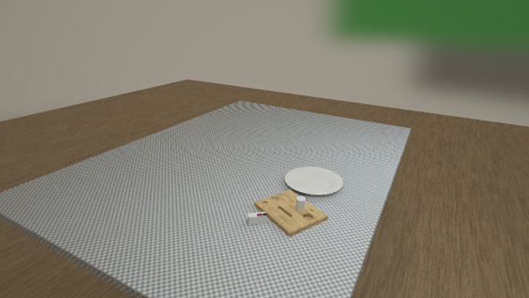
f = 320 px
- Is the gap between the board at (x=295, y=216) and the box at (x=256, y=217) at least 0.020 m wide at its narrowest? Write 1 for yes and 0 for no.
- 0
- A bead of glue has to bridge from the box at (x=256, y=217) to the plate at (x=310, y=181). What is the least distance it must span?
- around 0.184 m
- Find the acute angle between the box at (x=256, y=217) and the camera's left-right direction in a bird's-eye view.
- around 9 degrees
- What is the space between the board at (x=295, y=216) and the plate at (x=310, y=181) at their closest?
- around 0.010 m
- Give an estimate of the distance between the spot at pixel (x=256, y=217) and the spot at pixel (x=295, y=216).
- around 0.120 m
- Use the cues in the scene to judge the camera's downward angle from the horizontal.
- around 23 degrees
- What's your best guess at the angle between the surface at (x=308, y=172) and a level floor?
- around 11 degrees
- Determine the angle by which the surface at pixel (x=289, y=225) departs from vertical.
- around 89 degrees
